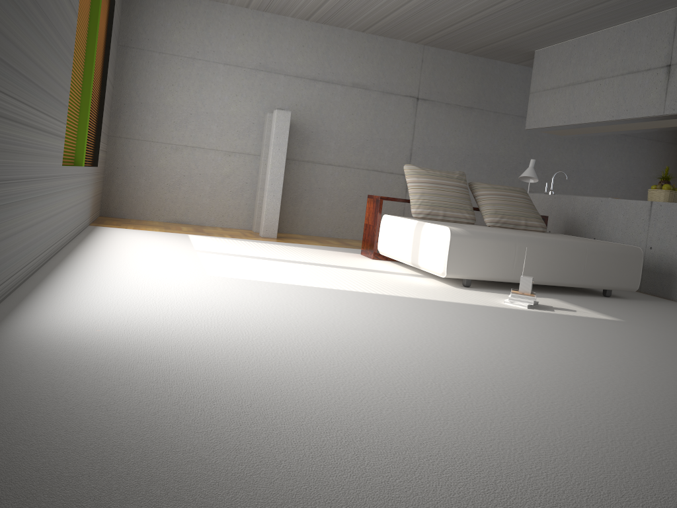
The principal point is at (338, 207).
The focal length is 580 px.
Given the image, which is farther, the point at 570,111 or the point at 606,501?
the point at 570,111

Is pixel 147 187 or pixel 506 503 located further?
pixel 147 187

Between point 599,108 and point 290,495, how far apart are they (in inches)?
280

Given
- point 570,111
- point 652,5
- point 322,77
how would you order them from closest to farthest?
point 652,5, point 570,111, point 322,77

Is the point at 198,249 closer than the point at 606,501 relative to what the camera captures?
No

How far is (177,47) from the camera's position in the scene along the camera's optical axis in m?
8.06

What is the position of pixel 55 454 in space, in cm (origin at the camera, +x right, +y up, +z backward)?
(-69, -61, -143)

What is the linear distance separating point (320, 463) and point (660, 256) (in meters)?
5.85

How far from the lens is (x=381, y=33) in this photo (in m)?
8.78

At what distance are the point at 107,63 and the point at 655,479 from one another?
26.4 ft

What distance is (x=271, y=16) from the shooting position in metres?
8.42

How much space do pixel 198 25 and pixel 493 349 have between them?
665 cm

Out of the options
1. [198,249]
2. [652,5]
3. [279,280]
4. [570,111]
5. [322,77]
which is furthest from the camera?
[322,77]

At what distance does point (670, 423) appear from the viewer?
2.21 metres

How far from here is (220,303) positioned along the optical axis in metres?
3.34

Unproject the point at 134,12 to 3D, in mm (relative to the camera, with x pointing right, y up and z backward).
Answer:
(-2748, 2625, -7873)

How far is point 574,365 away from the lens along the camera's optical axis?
290 centimetres

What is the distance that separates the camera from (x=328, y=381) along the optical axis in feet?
7.26

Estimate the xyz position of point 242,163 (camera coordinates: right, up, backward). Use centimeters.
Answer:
(-138, 64, -843)

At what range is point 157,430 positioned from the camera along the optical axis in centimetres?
163

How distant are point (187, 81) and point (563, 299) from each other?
18.6 ft

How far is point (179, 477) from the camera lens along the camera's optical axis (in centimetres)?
139

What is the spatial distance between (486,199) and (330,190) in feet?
9.25
